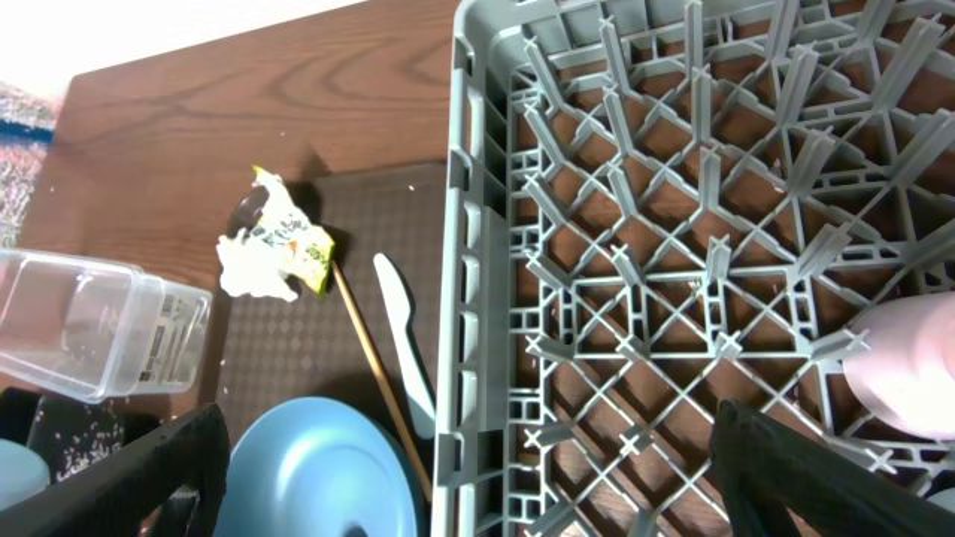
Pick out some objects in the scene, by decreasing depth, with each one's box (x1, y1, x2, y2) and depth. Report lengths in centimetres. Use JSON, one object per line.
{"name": "clear plastic container", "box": [0, 249, 212, 403], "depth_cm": 61.7}
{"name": "crumpled yellow white wrapper", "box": [216, 167, 334, 301], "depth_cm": 49.4}
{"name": "dark gray placemat", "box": [216, 164, 445, 443], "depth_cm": 48.5}
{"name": "white plastic knife", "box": [373, 252, 436, 439], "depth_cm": 43.6}
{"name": "wooden chopstick", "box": [331, 261, 433, 503], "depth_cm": 43.0}
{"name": "blue bowl", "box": [215, 398, 422, 537], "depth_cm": 42.9}
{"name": "gray dish rack", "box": [431, 0, 955, 536], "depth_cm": 36.4}
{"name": "pink cup", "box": [843, 292, 955, 440], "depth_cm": 21.1}

